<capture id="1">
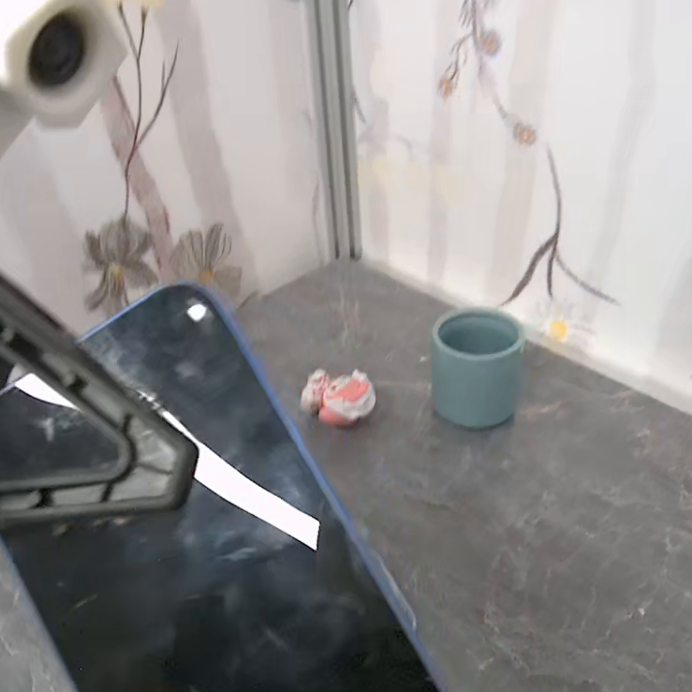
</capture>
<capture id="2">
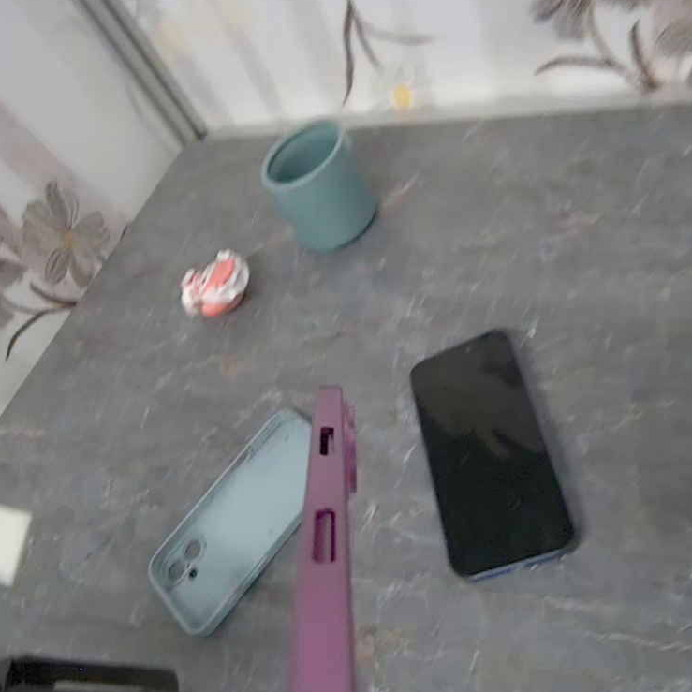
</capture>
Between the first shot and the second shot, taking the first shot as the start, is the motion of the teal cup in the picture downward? no
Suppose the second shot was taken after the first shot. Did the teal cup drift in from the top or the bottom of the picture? the bottom
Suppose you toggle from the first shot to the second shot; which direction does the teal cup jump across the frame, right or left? left
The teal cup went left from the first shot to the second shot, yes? yes
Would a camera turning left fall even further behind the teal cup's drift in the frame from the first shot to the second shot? no
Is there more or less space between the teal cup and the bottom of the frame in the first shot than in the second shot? less
